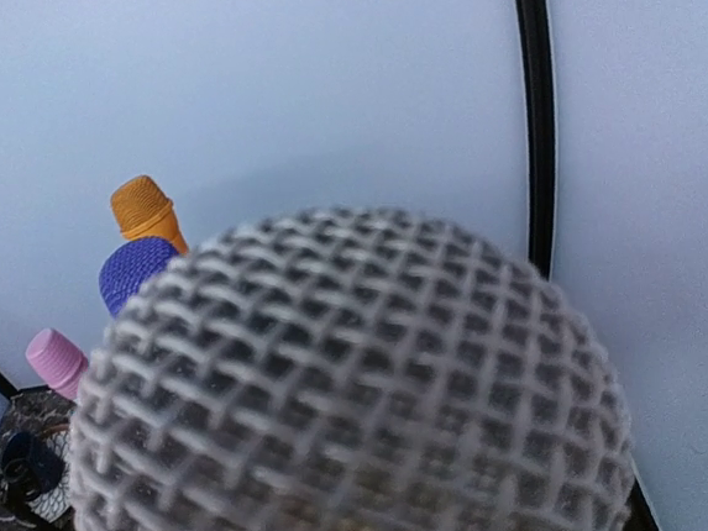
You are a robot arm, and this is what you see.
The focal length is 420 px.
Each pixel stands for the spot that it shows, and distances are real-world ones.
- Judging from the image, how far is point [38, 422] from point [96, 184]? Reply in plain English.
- The 3D distance between point [38, 422] and point [96, 184] comes to 54.3 cm.
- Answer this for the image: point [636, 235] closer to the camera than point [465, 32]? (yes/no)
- Yes
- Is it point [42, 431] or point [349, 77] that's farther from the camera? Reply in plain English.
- Looking at point [42, 431] and point [349, 77], the one further back is point [42, 431].
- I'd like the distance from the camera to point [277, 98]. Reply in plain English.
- From the lens, point [277, 98] is about 48.2 cm away.
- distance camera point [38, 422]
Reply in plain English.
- Along the camera's viewing axis, point [38, 422] is 66.2 cm out.
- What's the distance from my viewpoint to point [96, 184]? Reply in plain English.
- From the viewpoint of this photo, point [96, 184] is 52.0 cm away.
